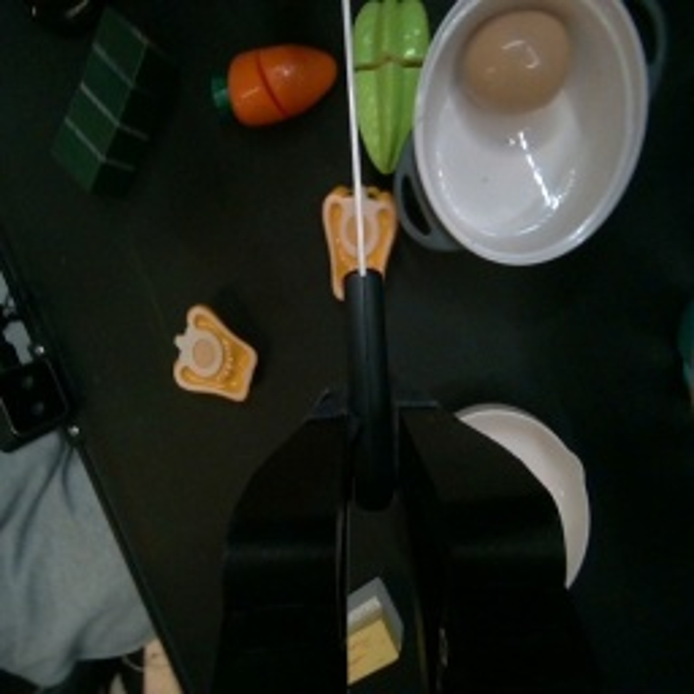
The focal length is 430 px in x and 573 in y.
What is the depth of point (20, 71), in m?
0.339
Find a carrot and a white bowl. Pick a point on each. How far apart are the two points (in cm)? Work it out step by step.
Carrot: pixel (286, 85), depth ≈ 27.1 cm
White bowl: pixel (540, 134), depth ≈ 27.1 cm
Difference in the image plane ≈ 16.5 cm
Depth difference = 27.1 - 27.1 = 0.0 cm
Total distance = √(difference in the image plane² + depth difference²) = √(16.5² + 0.0²) = 16.5 cm
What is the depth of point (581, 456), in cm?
28.8
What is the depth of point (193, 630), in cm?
35.5
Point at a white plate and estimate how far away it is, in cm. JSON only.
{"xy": [559, 475], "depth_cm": 26.7}
